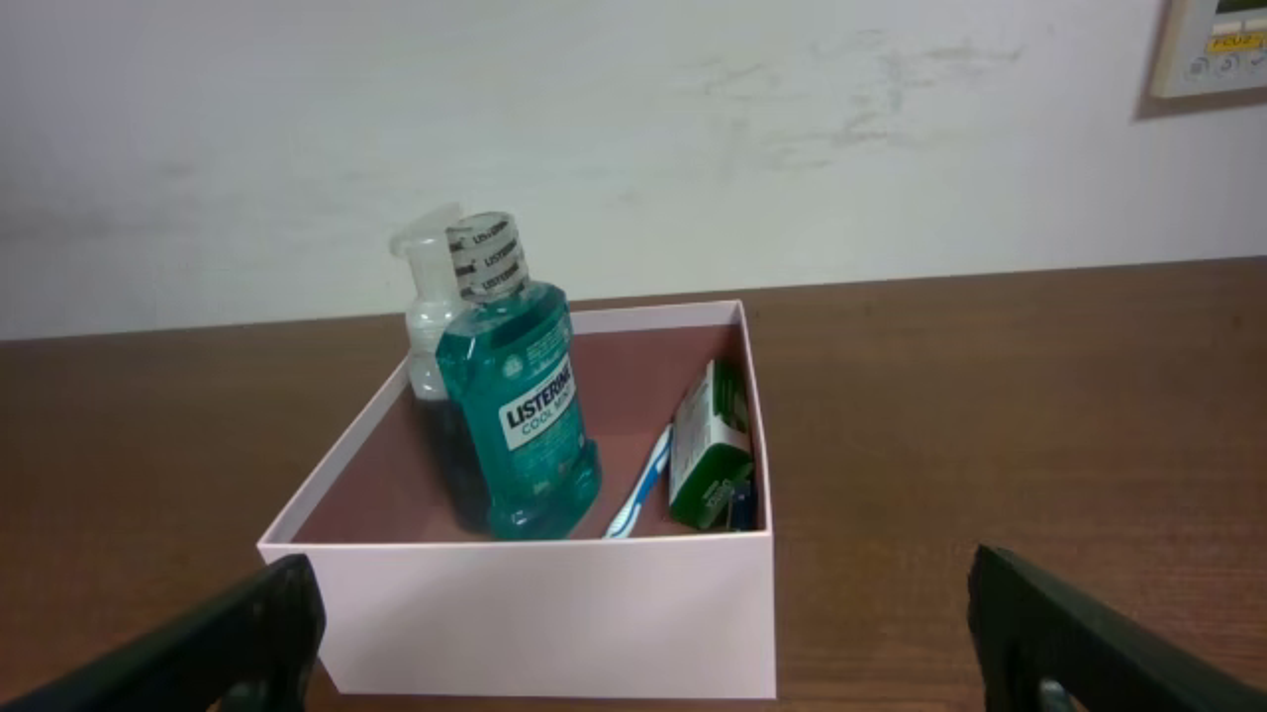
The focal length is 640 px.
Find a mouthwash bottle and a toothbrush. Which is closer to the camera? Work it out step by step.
Mouthwash bottle: at (503, 358), depth: about 28.9 cm
Toothbrush: at (658, 471), depth: about 38.7 cm
Comparison: 28.9 < 38.7
Closer: mouthwash bottle
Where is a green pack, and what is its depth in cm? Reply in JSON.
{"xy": [709, 463], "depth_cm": 32.1}
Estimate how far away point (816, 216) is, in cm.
58.2
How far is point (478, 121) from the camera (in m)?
0.580
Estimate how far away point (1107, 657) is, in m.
0.066
